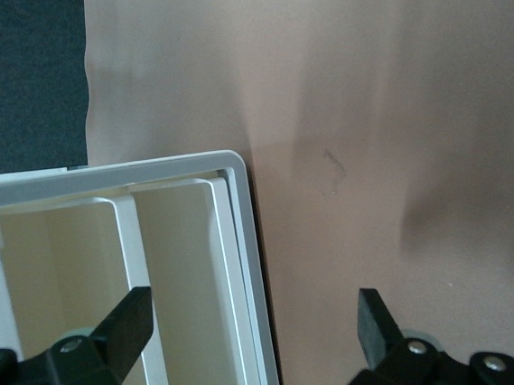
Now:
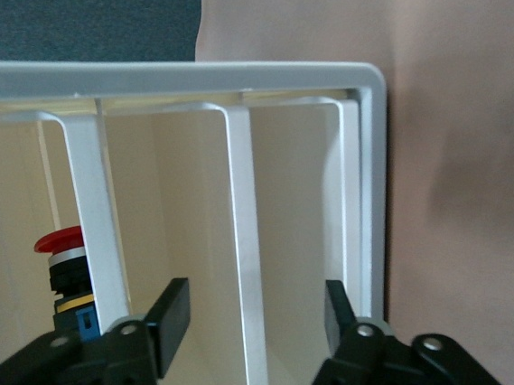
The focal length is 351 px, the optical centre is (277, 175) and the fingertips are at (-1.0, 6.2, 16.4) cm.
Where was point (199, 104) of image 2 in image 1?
[89, 199]
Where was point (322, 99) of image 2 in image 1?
[196, 180]
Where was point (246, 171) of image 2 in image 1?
[136, 247]
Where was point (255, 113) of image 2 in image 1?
[141, 197]
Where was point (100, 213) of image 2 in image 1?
[0, 307]
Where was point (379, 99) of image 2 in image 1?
[242, 175]
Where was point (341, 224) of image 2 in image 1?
[228, 286]
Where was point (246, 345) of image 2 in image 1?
out of view
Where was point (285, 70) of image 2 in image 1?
[161, 164]
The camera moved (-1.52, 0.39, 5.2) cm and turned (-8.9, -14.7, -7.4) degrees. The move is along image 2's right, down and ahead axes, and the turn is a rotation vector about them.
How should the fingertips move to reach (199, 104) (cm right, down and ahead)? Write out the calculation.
Same point in image 1: (89, 199)
Lens distortion: small
With the camera's turn undone = (89, 199) rotated by (8.9, 14.7, 7.4) degrees = (194, 128)
Shift in y = 128 − 104 = 24 px
Pixels from centre = 128 − 175 = -47 px
Depth = (focal length × move down − pixels from centre × move ahead) / shift = (351 × 0.39 − (-47) × 5.2) / 24 = (136.89 − (-244.4)) / 24 = 381.29 / 24 = 15.9 cm
Right of the camera = (x − centre x) × depth / focal length = (199 − 277) × 15.9 / 351 = -3.5 cm
Down from the camera = (y − centre y) × depth / focal length = (104 − 175) × 15.9 / 351 = -3.2 cm
From the fingertips = (right, down, depth) − fingertips = (-3.5, -3.2, 15.9) − (-1.0, 6.2, 16.4) = (-2.5, -9.4, -0.5) cm
Would the fingertips close on that exact spot? no
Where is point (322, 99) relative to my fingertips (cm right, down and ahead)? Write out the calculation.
Same point in image 1: (196, 180)
Lens distortion: small
With the camera's turn undone = (196, 180) rotated by (8.9, 14.7, 7.4) degrees = (291, 121)
Shift in x = 291 − 322 = -31 px
Pixels from centre = 291 − 277 = 14 px
Depth = (focal length × move right − pixels from centre × move ahead) / shift = (351 × (-1.52) − 14 × 5.2) / (-31) = (-533.52 − 72.8) / (-31) = -606.32 / (-31) = 19.6 cm
Right of the camera = (x − centre x) × depth / focal length = (322 − 277) × 19.6 / 351 = 2.5 cm
Down from the camera = (y − centre y) × depth / focal length = (99 − 175) × 19.6 / 351 = -4.2 cm
From the fingertips = (right, down, depth) − fingertips = (2.5, -4.2, 19.6) − (-1.0, 6.2, 16.4) = (3.5, -10.4, 3.2) cm
Would the fingertips close on that exact spot? no
